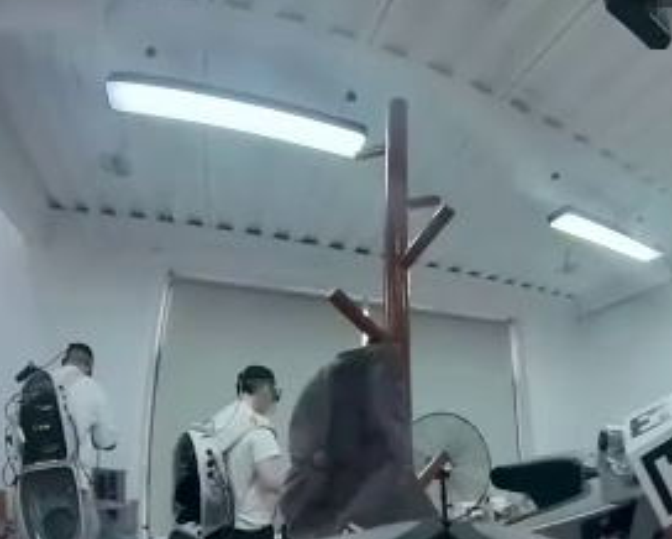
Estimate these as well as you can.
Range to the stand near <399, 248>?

0.48m

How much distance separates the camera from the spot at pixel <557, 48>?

1.49m

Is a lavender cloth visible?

No

